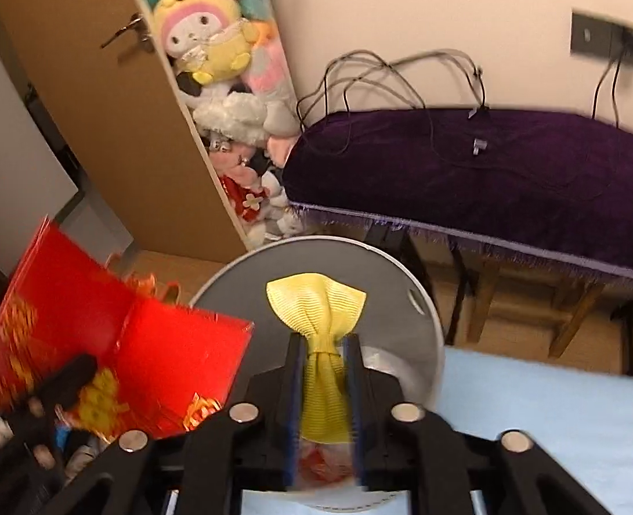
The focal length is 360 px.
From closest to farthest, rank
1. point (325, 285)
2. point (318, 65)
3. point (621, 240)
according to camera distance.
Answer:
1. point (325, 285)
2. point (621, 240)
3. point (318, 65)

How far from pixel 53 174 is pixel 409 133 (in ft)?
8.717

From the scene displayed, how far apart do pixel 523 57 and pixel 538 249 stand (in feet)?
1.253

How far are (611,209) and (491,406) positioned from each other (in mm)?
367

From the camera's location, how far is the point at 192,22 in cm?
49.6

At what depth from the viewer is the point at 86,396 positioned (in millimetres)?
143

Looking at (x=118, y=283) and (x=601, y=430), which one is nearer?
(x=118, y=283)

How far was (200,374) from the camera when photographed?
0.478 feet

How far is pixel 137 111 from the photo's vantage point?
3.058ft

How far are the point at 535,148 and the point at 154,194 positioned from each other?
1265 millimetres

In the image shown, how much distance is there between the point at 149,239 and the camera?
1.609 meters

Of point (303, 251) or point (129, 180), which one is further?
point (129, 180)

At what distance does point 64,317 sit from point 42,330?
1.4cm

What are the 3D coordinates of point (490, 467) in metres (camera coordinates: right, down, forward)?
(0.036, 0.043, 0.058)

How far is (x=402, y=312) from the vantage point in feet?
1.102

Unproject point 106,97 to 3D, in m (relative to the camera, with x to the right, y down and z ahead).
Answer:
(-0.688, -0.520, 0.932)

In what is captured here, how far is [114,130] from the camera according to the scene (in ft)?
3.466

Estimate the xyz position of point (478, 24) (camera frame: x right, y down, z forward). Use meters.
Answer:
(0.311, -0.451, 0.528)

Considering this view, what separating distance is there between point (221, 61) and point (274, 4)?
0.804ft

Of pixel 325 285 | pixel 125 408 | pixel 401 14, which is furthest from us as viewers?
pixel 401 14

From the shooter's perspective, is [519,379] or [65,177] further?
[65,177]

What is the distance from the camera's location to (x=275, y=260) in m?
0.342

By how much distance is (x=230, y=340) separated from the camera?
0.489ft
